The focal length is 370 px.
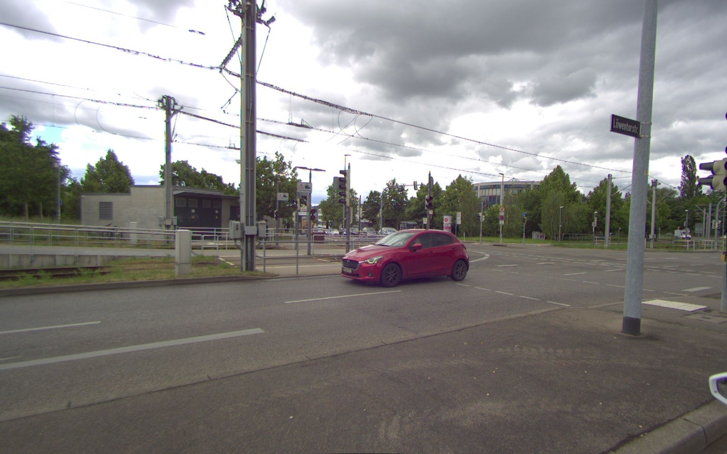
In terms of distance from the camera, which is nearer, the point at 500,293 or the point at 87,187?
the point at 500,293

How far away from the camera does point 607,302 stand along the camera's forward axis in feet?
24.8

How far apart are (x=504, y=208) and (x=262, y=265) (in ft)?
165

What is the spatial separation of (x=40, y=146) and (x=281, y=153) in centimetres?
1657

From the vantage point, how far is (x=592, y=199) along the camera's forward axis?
67.5 metres

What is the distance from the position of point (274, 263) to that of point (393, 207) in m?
65.0

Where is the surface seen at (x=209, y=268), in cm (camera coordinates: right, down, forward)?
(-468, 112, 1114)

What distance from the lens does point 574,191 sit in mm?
64314

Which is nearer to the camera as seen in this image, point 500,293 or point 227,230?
point 500,293

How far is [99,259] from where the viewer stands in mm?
13854

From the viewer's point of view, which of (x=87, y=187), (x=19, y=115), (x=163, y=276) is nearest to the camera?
(x=163, y=276)

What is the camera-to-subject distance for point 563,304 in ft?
22.3

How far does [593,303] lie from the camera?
294 inches

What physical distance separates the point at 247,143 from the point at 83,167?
129 ft

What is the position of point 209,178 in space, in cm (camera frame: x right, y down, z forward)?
(-2457, -784, 5861)

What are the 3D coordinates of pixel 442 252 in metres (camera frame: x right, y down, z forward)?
(2.18, 0.61, 10.57)

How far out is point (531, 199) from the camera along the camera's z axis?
65460 millimetres

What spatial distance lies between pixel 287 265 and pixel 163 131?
47.5ft

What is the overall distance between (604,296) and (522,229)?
2442 inches

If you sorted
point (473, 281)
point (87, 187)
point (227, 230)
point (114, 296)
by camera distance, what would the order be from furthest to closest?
point (87, 187)
point (227, 230)
point (473, 281)
point (114, 296)

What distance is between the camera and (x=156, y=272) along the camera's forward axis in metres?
10.1

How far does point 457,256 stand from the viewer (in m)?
11.0

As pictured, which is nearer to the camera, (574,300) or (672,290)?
(574,300)
